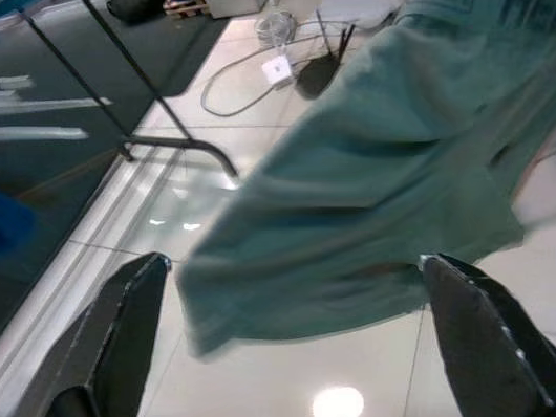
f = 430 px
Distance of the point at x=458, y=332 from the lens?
9.3 cm
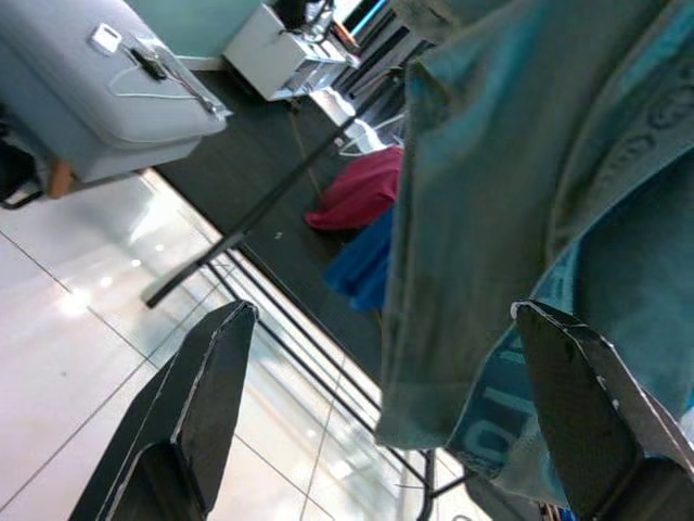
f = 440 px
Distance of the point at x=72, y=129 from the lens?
93.9 cm
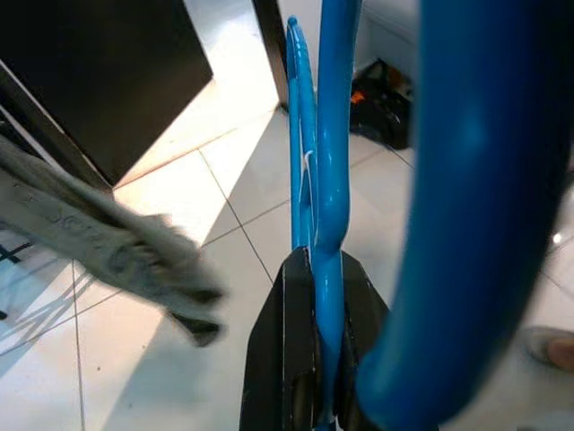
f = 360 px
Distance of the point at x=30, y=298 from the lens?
108.2 cm
